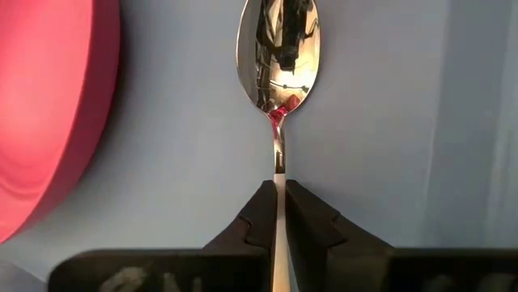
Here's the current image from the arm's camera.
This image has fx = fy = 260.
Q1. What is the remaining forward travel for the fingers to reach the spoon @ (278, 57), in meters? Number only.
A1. 0.015

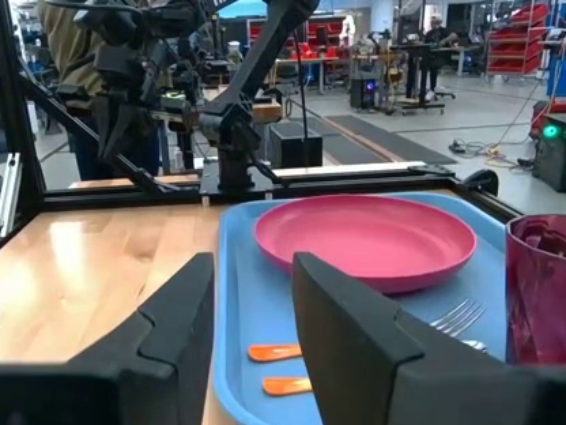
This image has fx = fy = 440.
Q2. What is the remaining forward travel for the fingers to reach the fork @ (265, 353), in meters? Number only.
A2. 0.197

